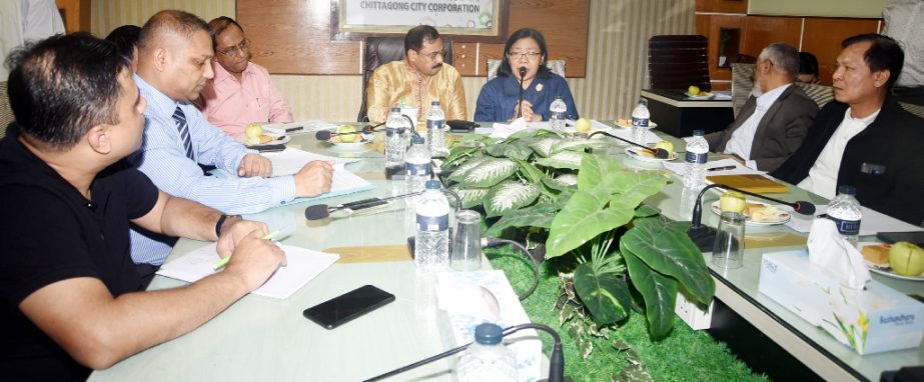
Query: What's the physical length of the open notepad at pixel <275, 283>? A rough figure will do.
Result: 1ft
Query: Tell me the distance from the viewpoint to the white plate at pixel <780, 214>. A rough figure will do.
Result: 6ft
